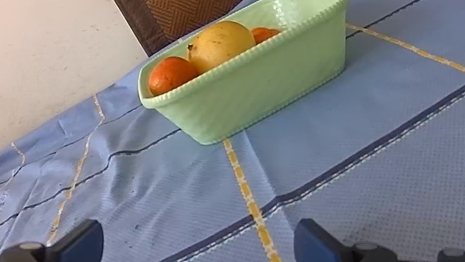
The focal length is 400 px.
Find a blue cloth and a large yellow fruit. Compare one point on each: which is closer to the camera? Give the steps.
Blue cloth: pixel (407, 154), depth ≈ 18.4 cm
Large yellow fruit: pixel (225, 40), depth ≈ 31.9 cm
Compare the depths: 18.4 < 31.9
Answer: blue cloth
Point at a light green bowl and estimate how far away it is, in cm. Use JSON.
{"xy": [278, 71], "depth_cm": 27.1}
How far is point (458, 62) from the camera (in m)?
0.220
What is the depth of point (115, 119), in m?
0.532
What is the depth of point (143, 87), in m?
0.328
